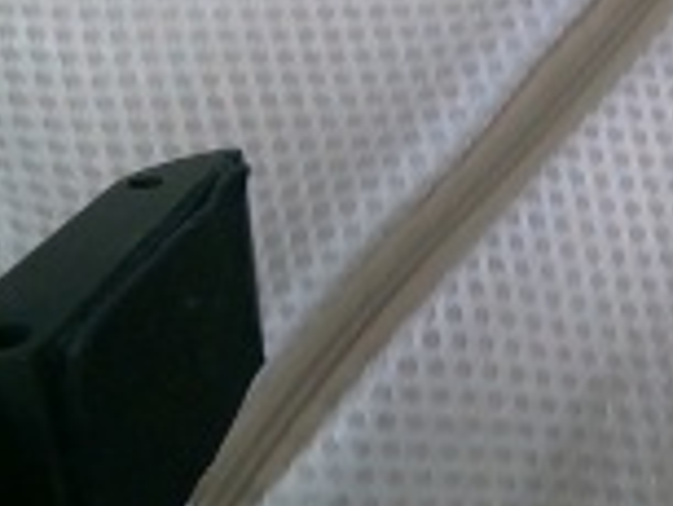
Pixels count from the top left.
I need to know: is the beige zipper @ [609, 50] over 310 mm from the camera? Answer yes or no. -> No
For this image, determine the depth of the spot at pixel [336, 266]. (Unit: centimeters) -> About 15.4 cm
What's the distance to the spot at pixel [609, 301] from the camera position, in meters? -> About 0.146 m
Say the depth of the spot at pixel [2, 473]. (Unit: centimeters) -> About 7.7 cm
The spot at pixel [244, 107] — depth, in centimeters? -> About 16.0 cm
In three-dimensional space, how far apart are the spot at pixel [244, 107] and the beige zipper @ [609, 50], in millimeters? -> About 60 mm
